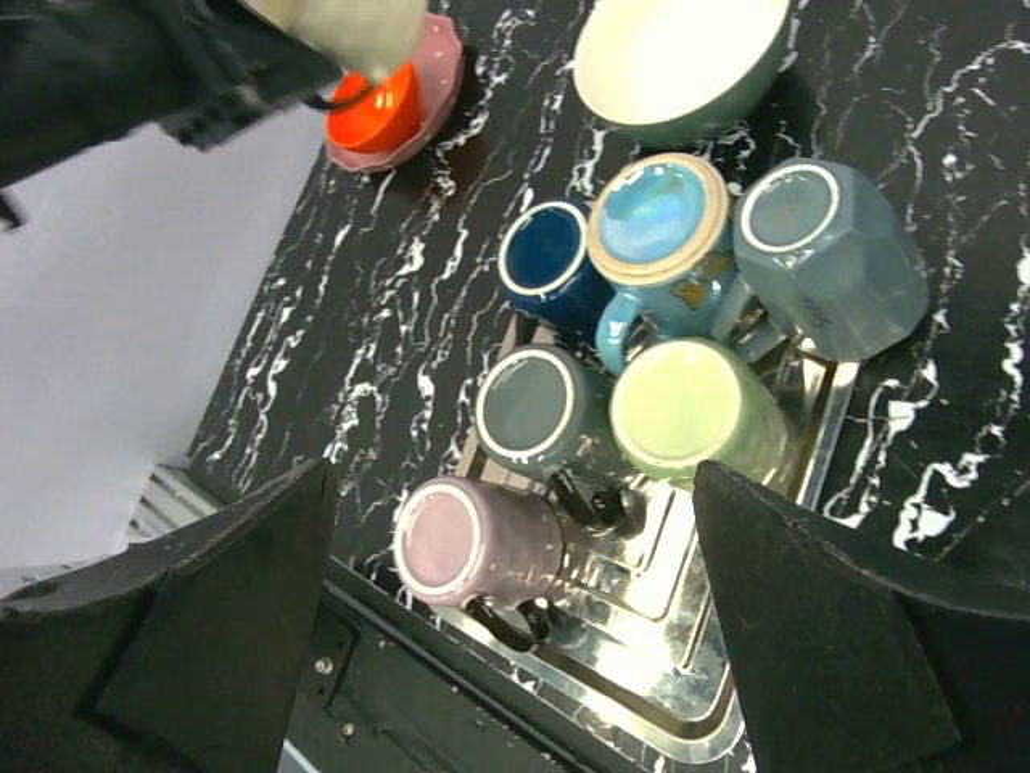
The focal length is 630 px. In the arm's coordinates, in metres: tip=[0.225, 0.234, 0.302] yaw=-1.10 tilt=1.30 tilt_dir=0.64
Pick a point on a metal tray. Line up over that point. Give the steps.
Metal tray: pixel (631, 661)
Where the gripper would land: (780, 576)
Gap right in the picture ≈ -0.099 m
Gap up in the picture ≈ -0.046 m
Picture right, in the arm's axes = (cos(yaw), sin(yaw)) = (cos(-1.10), sin(-1.10)) = (0.454, -0.891)
Picture up, in the arm's axes = (-sin(yaw), cos(yaw)) = (0.891, 0.454)
Move = gap right × picture right + gap up × picture up = -0.099 × (0.454, -0.891) + (-0.046) × (0.891, 0.454) = (-0.086, 0.067) m
Target = tip + move = (0.225, 0.234) + (-0.086, 0.067) = (0.139, 0.301) m
Distance to move = √((-0.086)² + 0.067²) = 0.109 m
Lined up to begin with (within 0.02 m)? 0.109 ≥ 0.02, so no
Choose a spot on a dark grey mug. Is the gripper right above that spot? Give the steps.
Dark grey mug: pixel (828, 256)
Where the gripper would land: (780, 576)
Gap right in the picture ≈ 0.068 m
Gap up in the picture ≈ 0.130 m
Picture right, in the arm's axes = (cos(yaw), sin(yaw)) = (cos(-1.10), sin(-1.10)) = (0.454, -0.891)
Picture up, in the arm's axes = (-sin(yaw), cos(yaw)) = (0.891, 0.454)
Move = gap right × picture right + gap up × picture up = 0.068 × (0.454, -0.891) + 0.130 × (0.891, 0.454) = (0.147, -0.002) m
Target = tip + move = (0.225, 0.234) + (0.147, -0.002) = (0.372, 0.232) m
Distance to move = √(0.147² + (-0.002)²) = 0.147 m
Lined up (within 0.02 m)? 0.147 ≥ 0.02, so no
